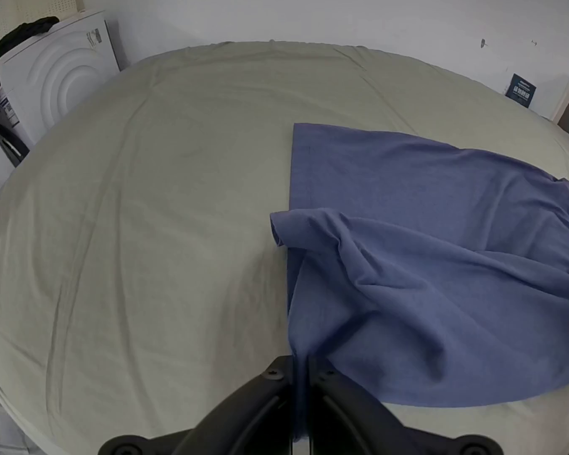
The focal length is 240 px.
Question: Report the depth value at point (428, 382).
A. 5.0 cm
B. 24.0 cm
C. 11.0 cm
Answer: C

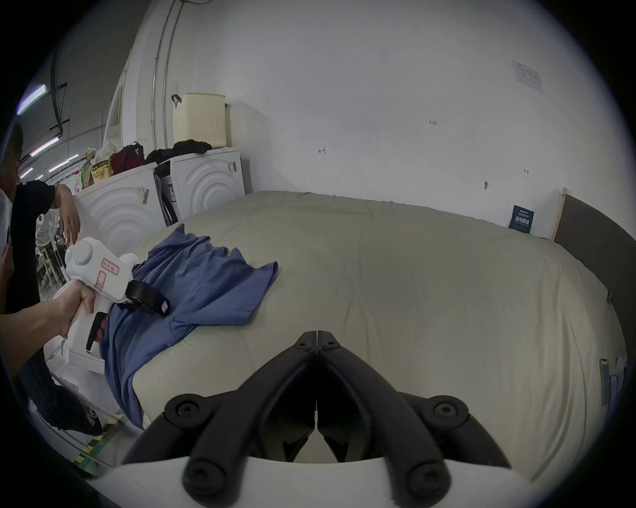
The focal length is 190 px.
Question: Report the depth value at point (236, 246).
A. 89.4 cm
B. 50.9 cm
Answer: B

